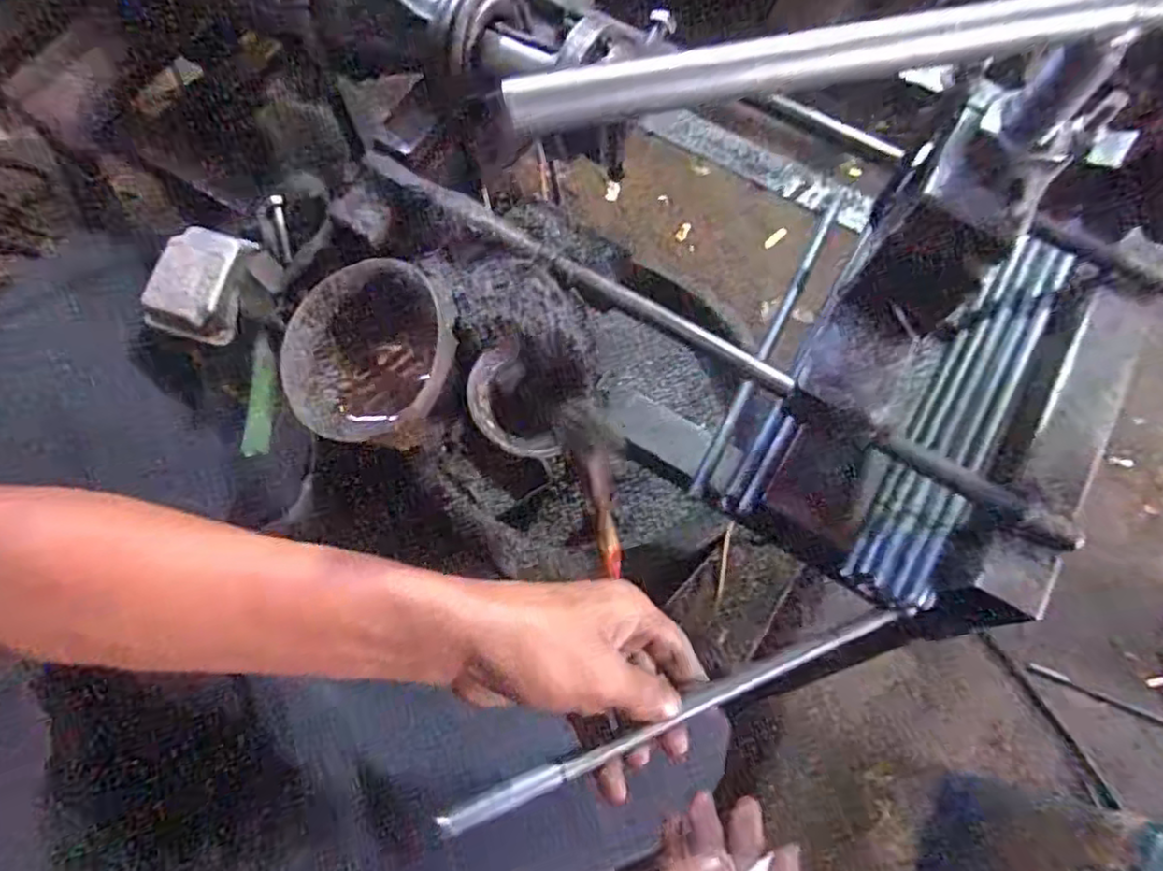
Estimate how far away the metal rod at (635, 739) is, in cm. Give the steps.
Edges: (438, 830), (883, 611)
Physical span ≈ 26.2 cm
Span in the image = √((883 − 438)² + (830 − 611)²) = 496 px
Focal length ≈ 650 px
Distance from the camera = focal length × physical span / span in the image = 650 × 26.2 / 496 = 34.3 cm
